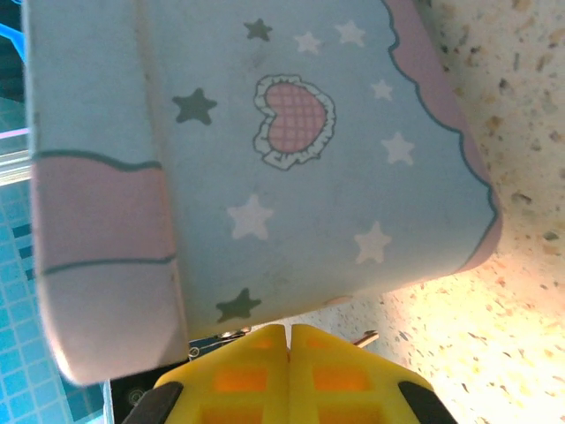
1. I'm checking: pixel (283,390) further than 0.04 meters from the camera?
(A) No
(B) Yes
B
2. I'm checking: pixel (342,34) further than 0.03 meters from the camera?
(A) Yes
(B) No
A
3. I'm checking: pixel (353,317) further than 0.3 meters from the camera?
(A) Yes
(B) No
B
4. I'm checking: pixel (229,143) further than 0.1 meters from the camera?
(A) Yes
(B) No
B
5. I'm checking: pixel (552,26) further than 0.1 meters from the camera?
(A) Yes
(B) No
B
